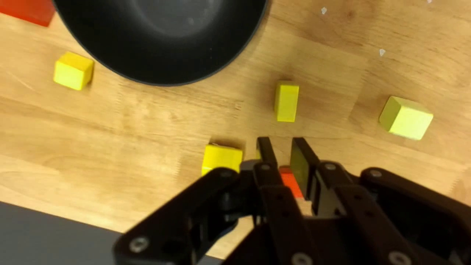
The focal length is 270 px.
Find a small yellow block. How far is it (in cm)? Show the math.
Location: (406, 118)
Opposite edges: (400, 135), (411, 101)
Span in the image = sqrt((411 - 400)^2 + (135 - 101)^2) = 36 px
Physical span: about 3.8 cm
Depth = focal length * physical span / span in the image = 270 * 3.8 / 36 = 28.5 cm
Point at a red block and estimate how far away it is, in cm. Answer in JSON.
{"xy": [35, 11], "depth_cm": 25.8}
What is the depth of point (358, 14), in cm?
26.0
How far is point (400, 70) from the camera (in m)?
0.277
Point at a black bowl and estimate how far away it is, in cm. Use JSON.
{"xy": [166, 41], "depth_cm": 26.9}
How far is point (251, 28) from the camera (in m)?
0.213
